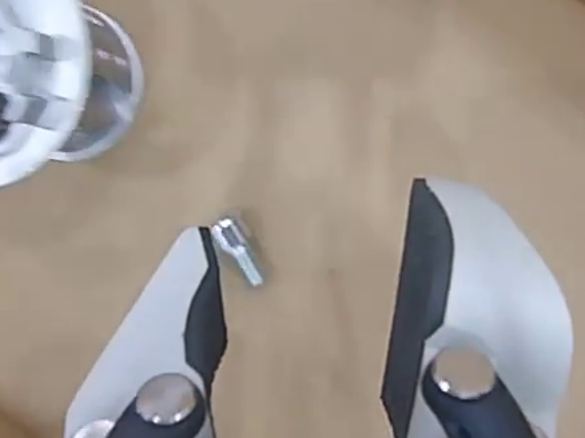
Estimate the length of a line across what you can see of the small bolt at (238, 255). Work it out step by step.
Physical span ≈ 2.1 cm
Edge pixels: (225, 218), (250, 286)
Span in pixels = √((250 − 225)² + (286 − 218)²) = 72 px
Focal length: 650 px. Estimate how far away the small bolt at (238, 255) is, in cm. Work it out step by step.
Distance from the camera = focal length × physical span / span in pixels = 650 × 2.1 / 72 = 19.0 cm
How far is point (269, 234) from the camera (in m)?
0.192
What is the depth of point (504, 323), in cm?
9.6
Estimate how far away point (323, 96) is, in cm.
18.7
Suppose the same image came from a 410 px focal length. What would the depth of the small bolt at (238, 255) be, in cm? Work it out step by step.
Distance from the camera = focal length × physical span / span in pixels = 410 × 2.1 / 72 = 12.0 cm
